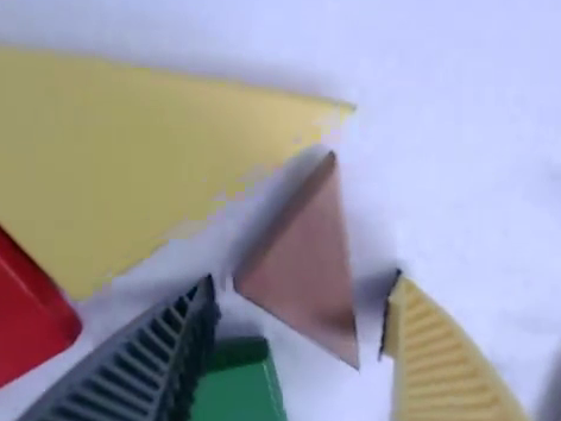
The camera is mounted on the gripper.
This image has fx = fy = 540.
Prompt: Report the point-to-point distance between the point at <136, 331> and the point at <484, 38>. Give it in cm. No need to be exact. Number only.
Response: 9

Prompt: how far apart the point at <411, 194> and the point at <55, 58>
Give it in cm. No need to be exact. Number only.
Response: 7

Prompt: I need to know if the point at <55, 58> is closer than 4 cm to the camera.
Response: No.

Prompt: How far does the camera sit from the point at <420, 404> (cm)? No need to be exact. Number only.
Response: 9

Prompt: Distance from camera to the point at <468, 385>: does it exceed 20 cm?
Response: No.

